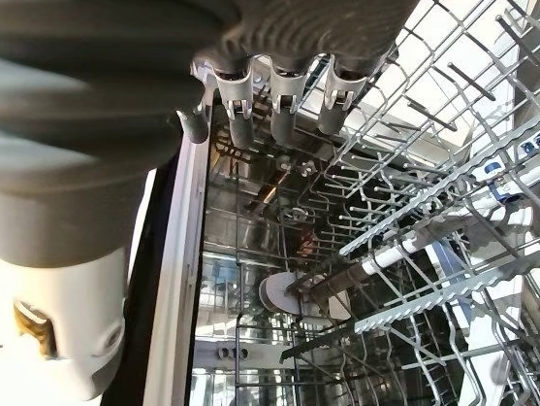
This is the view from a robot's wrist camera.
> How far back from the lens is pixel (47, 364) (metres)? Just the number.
0.083
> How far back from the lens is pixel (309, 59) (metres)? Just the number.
0.117
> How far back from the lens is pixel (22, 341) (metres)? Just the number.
0.076
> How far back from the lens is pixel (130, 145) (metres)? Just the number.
0.056
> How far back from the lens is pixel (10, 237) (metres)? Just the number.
0.055
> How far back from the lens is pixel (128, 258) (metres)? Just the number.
0.079
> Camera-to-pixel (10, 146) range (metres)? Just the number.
0.045
